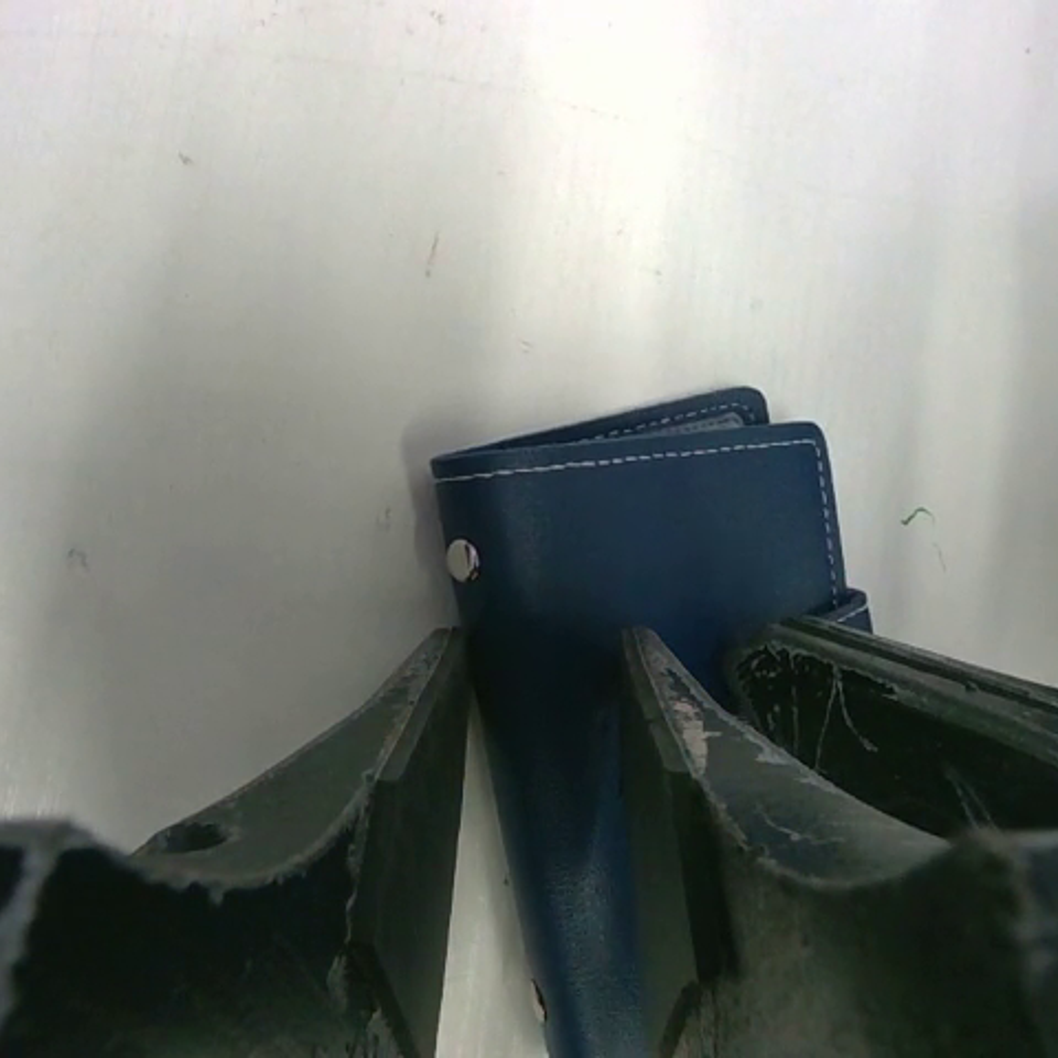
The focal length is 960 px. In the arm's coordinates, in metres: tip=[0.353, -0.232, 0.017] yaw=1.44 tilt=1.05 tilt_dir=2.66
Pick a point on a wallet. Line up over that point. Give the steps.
Wallet: at (638, 519)
Going straight down, the gripper lands at: (540, 650)
Offset right in the image ≈ 0.017 m
Offset up in the image ≈ 0.021 m
Image right, in the arm's axes = (cos(yaw), sin(yaw)) = (cos(1.44), sin(1.44)) = (0.130, 0.991)
Image up, in the arm's axes = (-sin(yaw), cos(yaw)) = (-0.991, 0.130)
Move = offset right × image right + offset up × image up = 0.017 × (0.130, 0.991) + 0.021 × (-0.991, 0.130) = (-0.019, 0.020) m
Target = tip + move = (0.353, -0.232) + (-0.019, 0.020) = (0.334, -0.212) m
Distance to move = √((-0.019)² + 0.020²) = 0.028 m
Lined up to begin with (within 0.02 m)? 0.028 ≥ 0.02, so no
